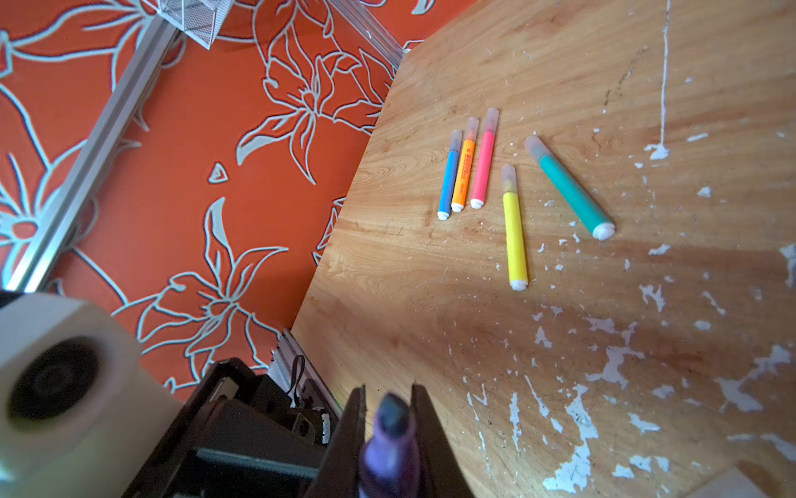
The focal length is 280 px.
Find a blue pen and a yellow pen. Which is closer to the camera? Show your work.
Blue pen: at (452, 168), depth: about 38.7 cm
Yellow pen: at (515, 246), depth: about 26.8 cm
Depths: 26.8 < 38.7
Closer to the camera: yellow pen
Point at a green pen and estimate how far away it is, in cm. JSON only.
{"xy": [584, 206], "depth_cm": 23.2}
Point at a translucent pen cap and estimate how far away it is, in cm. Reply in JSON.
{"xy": [535, 146], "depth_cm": 29.4}
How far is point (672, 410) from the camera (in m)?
0.164
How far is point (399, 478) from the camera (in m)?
0.061
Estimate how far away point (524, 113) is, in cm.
33.8
